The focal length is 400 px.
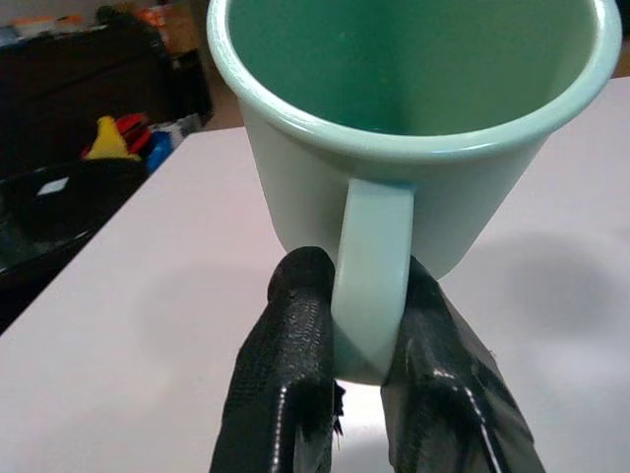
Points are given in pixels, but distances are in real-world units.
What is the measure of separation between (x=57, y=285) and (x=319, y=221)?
327 millimetres

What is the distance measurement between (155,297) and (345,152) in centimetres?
27.6

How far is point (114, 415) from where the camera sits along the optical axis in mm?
225

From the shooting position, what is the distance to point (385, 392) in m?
0.07

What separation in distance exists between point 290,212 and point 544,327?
20.1 cm

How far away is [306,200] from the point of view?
0.09m

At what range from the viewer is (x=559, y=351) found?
0.733 ft

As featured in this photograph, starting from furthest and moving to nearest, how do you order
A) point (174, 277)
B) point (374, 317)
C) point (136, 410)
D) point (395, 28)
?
point (174, 277) → point (136, 410) → point (395, 28) → point (374, 317)

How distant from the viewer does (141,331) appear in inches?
10.86

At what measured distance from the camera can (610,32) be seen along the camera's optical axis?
7.8 centimetres

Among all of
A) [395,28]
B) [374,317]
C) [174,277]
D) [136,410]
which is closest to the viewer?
[374,317]

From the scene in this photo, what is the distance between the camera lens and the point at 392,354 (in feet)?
0.22

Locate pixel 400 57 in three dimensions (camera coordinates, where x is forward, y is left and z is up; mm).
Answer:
(140, -28, 63)

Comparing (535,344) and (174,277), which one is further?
(174,277)

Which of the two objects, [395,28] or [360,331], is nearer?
[360,331]

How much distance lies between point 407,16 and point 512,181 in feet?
0.23

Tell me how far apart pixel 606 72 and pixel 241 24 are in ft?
0.27

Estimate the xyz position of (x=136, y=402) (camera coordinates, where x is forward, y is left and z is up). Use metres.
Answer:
(0.230, 0.106, -0.095)

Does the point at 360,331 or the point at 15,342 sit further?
the point at 15,342

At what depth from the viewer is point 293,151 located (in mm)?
77

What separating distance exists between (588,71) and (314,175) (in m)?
0.06

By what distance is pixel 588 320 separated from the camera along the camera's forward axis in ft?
0.78

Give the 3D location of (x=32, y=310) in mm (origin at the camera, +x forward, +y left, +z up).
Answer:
(314, 226, -57)
